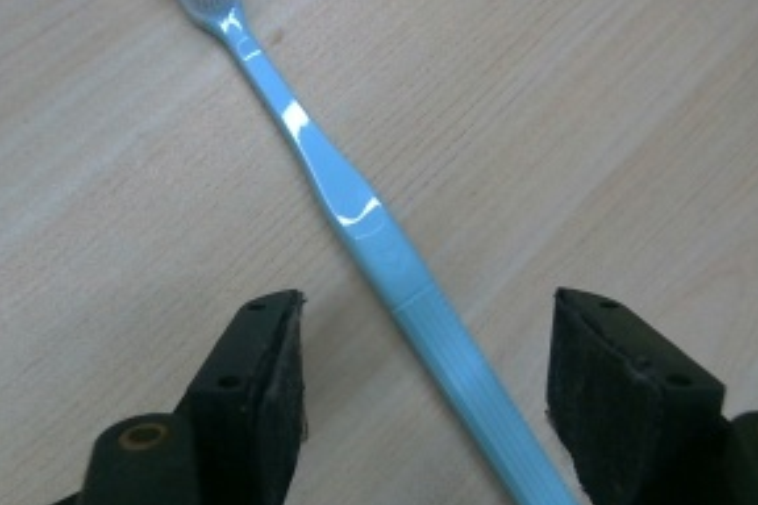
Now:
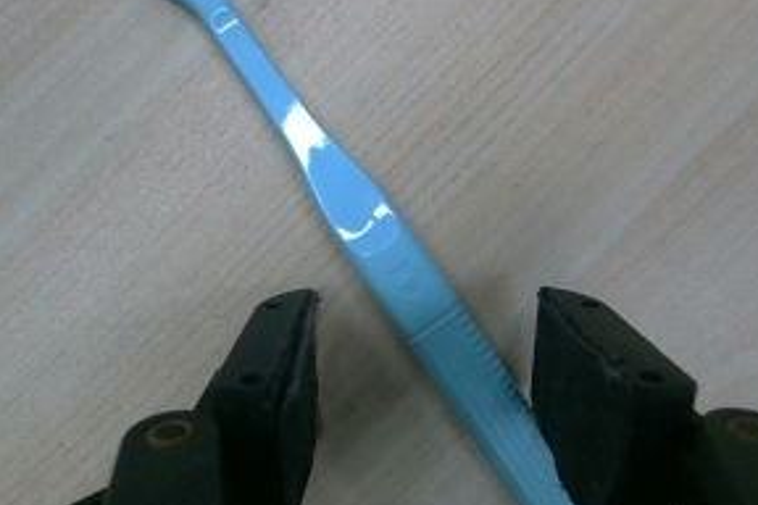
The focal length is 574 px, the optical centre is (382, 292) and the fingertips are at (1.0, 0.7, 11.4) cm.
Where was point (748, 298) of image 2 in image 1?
[647, 289]
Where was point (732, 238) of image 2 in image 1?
[633, 241]
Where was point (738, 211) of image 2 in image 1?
[636, 221]
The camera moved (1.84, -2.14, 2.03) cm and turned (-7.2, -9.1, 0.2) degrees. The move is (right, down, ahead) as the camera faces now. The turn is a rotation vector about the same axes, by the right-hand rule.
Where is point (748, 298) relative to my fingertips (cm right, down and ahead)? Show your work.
In image 1: (647, 289)
Lens distortion: small
Without the rotation = (647, 289) rotated by (7.2, 9.1, -0.2) degrees = (771, 211)
Shift in y = 211 − 298 = -87 px
Pixels from centre = 211 − 292 = -81 px
Depth = (focal length × move down − pixels from centre × move ahead) ÷ shift = (574 × (-2.14) − (-81) × 2.03) ÷ (-87) = (-1228.36 − (-164.43)) ÷ (-87) = -1063.93 ÷ (-87) = 12.2 cm
Right of the camera = (x − centre x) × depth ÷ focal length = (748 − 382) × 12.2 ÷ 574 = 7.8 cm
Down from the camera = (y − centre y) × depth ÷ focal length = (298 − 292) × 12.2 ÷ 574 = 0.1 cm
Offset = (right, down, depth) − fingertips = (7.8, 0.1, 12.2) − (1.0, 0.7, 11.4) = (6.8, -0.6, 0.8) cm
Is that point where the fingertips would close? no
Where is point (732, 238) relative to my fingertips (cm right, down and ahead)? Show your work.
In image 1: (633, 241)
Lens distortion: small
Without the rotation = (633, 241) rotated by (7.2, 9.1, -0.2) degrees = (757, 158)
Shift in y = 158 − 238 = -80 px
Pixels from centre = 158 − 292 = -134 px
Depth = (focal length × move down − pixels from centre × move ahead) ÷ shift = (574 × (-2.14) − (-134) × 2.03) ÷ (-80) = (-1228.36 − (-272.02)) ÷ (-80) = -956.34 ÷ (-80) = 12.0 cm
Right of the camera = (x − centre x) × depth ÷ focal length = (732 − 382) × 12.0 ÷ 574 = 7.3 cm
Down from the camera = (y − centre y) × depth ÷ focal length = (238 − 292) × 12.0 ÷ 574 = -1.1 cm
Offset = (right, down, depth) − fingertips = (7.3, -1.1, 12.0) − (1.0, 0.7, 11.4) = (6.3, -1.8, 0.6) cm
Is that point where the fingertips would close? no
